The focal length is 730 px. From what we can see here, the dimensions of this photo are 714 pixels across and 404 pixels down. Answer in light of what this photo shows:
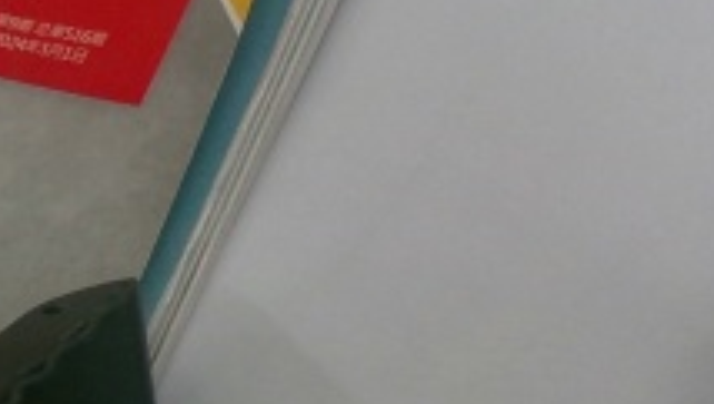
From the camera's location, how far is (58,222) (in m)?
0.11

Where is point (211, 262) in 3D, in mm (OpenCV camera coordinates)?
(-21, 9, 107)

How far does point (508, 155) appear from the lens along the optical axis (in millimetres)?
113

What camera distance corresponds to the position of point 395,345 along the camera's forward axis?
0.10m

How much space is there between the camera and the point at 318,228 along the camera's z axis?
0.11m

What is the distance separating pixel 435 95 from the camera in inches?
4.71

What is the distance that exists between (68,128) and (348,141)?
0.04m

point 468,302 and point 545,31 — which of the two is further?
point 545,31

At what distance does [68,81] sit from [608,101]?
8.7 centimetres

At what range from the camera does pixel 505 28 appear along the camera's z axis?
0.13 m

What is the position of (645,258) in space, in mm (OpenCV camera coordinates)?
(43, 8, 104)

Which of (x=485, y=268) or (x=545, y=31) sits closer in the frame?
(x=485, y=268)

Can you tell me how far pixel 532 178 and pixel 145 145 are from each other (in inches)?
2.35

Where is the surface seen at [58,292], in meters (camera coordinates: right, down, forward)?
(-0.041, 0.013, 0.105)

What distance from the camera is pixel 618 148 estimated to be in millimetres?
113

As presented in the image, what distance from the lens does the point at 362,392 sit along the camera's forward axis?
0.314ft

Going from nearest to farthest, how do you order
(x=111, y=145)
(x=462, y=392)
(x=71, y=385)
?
(x=71, y=385) < (x=462, y=392) < (x=111, y=145)

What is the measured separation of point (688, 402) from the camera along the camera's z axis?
9.3 cm

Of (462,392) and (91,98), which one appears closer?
(462,392)

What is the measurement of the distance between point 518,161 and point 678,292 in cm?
3.1

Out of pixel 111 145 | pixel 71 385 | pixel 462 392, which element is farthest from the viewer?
pixel 111 145

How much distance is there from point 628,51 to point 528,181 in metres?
0.03

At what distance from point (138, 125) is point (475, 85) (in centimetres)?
5.4
